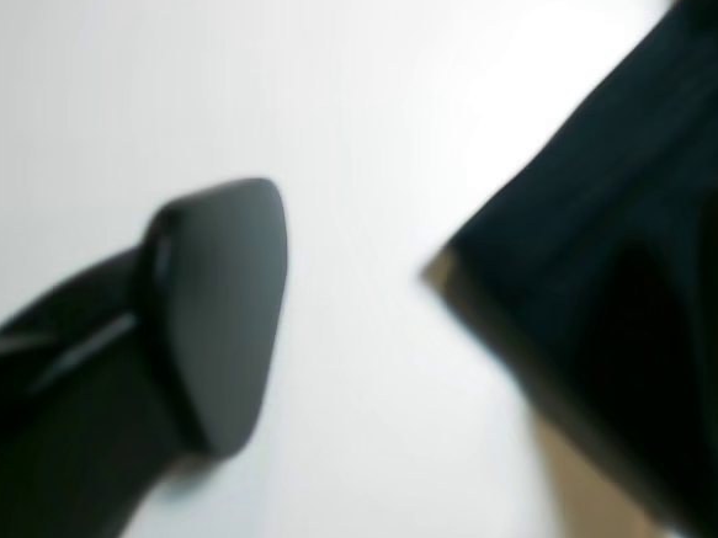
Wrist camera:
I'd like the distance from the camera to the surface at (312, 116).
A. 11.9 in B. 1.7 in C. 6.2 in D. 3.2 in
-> C. 6.2 in
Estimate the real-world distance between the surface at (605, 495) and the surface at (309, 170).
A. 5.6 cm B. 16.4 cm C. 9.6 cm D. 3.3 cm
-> C. 9.6 cm
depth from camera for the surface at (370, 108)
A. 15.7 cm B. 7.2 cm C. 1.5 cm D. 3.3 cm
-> A. 15.7 cm
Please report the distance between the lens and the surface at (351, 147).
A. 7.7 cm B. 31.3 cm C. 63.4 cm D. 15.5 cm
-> D. 15.5 cm
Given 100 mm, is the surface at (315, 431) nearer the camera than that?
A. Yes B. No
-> B. No
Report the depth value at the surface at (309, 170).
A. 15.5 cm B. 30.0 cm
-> A. 15.5 cm
